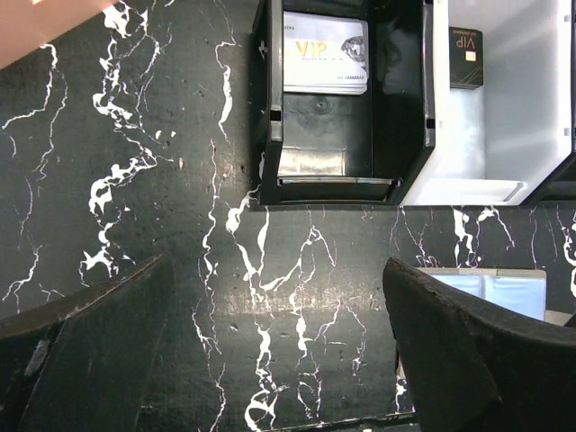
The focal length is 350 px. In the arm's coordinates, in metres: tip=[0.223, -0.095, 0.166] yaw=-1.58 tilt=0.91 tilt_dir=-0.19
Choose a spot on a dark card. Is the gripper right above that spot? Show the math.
Dark card: at (466, 49)
Spot straight below the gripper: (239, 243)
Gap right in the image ≈ 0.211 m
Gap up in the image ≈ 0.182 m
Image right, in the arm's axes = (cos(yaw), sin(yaw)) = (cos(-1.58), sin(-1.58)) = (-0.009, -1.000)
Image up, in the arm's axes = (-sin(yaw), cos(yaw)) = (1.000, -0.009)
Move = gap right × image right + gap up × image up = 0.211 × (-0.009, -1.000) + 0.182 × (1.000, -0.009) = (0.180, -0.213) m
Goal = tip + move = (0.223, -0.095) + (0.180, -0.213) = (0.403, -0.308) m
Length of the move = √(0.180² + (-0.213)²) = 0.279 m
Lined up (within 0.02 m)? 0.279 ≥ 0.02, so no
